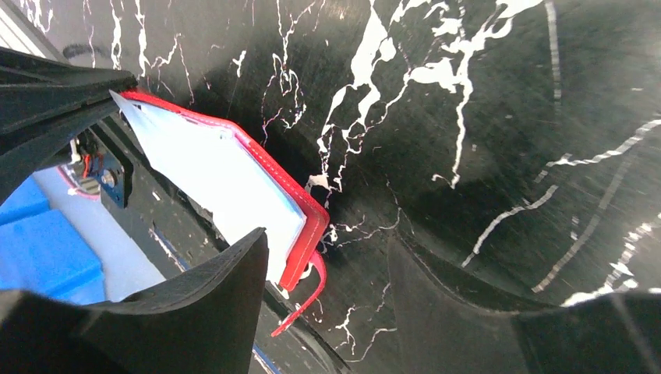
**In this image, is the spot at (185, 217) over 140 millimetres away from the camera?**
yes

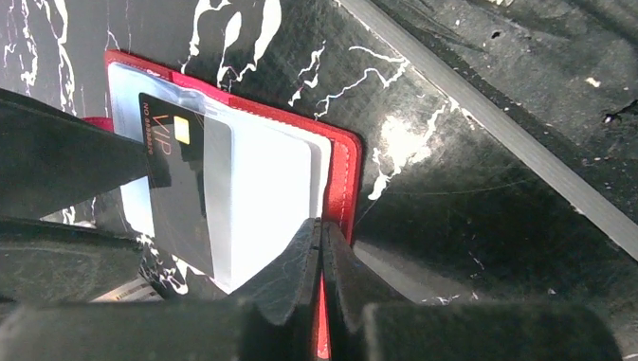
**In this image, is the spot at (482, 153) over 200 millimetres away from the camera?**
no

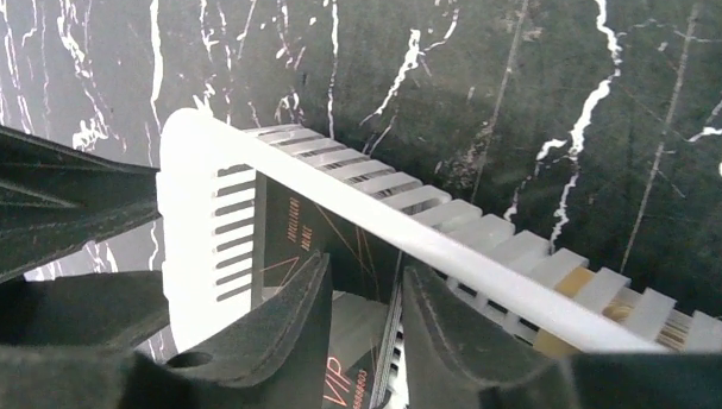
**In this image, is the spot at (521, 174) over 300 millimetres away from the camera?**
no

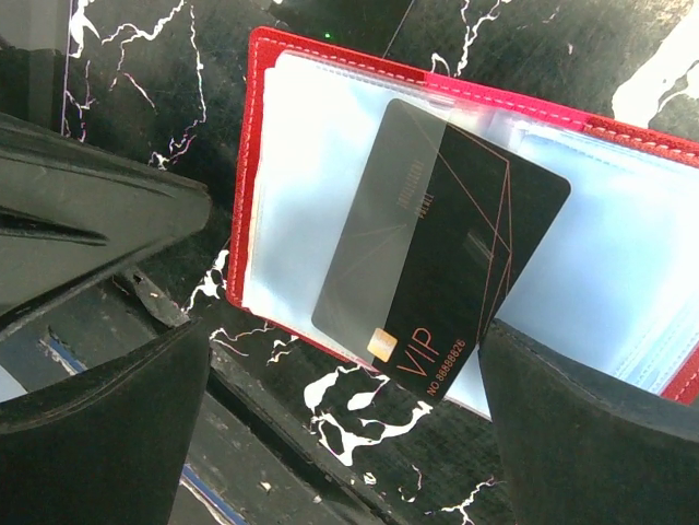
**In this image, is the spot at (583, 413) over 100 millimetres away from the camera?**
no

